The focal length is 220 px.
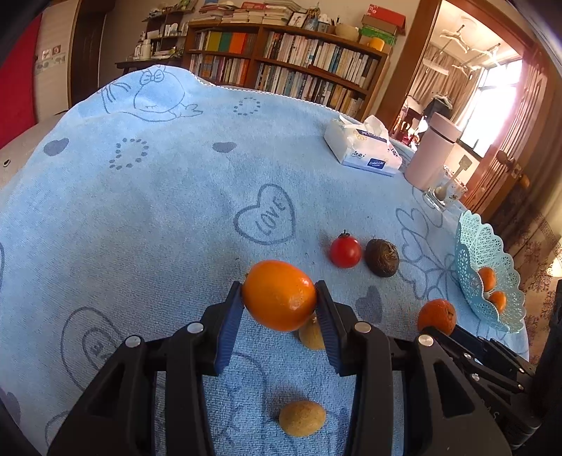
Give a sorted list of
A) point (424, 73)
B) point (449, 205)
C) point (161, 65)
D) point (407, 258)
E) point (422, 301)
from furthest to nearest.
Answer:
point (424, 73)
point (449, 205)
point (161, 65)
point (407, 258)
point (422, 301)

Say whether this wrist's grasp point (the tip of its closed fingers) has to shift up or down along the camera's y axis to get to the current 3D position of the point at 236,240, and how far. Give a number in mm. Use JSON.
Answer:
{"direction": "up", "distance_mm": 28}

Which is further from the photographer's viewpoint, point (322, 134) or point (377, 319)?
point (322, 134)

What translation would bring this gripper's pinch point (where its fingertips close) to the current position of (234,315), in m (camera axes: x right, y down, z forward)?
(-0.020, 0.004, -0.037)

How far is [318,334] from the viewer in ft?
0.391

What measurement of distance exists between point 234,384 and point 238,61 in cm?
176.8

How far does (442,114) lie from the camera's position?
2.894 m

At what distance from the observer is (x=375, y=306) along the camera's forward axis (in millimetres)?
170

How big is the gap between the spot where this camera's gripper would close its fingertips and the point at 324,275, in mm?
62

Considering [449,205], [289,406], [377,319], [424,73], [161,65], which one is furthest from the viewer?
[424,73]

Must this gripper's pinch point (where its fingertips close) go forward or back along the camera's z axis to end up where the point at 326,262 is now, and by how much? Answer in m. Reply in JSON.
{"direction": "forward", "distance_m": 0.058}

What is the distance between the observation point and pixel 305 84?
1.126 m

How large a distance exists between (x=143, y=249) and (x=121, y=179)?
9.5 cm

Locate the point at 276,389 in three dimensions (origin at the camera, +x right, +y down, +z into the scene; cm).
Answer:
(-0.2, 10.0, 11.0)

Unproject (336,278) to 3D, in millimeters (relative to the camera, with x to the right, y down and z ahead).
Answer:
(50, 40, 179)

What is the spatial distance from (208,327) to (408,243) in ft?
0.825

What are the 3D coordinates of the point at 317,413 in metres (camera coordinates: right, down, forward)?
(0.022, 0.103, 0.089)

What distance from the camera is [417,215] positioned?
288 mm

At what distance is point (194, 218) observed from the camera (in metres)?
0.179

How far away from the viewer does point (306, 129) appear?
0.363 meters

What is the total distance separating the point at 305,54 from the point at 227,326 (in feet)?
4.829

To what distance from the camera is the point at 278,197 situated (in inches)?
8.88

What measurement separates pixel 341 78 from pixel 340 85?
0.155 ft

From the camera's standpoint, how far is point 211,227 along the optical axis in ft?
0.586

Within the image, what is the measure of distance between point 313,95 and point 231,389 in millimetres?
1428

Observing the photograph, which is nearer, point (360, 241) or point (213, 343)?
point (213, 343)

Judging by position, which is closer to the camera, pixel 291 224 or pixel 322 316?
pixel 322 316
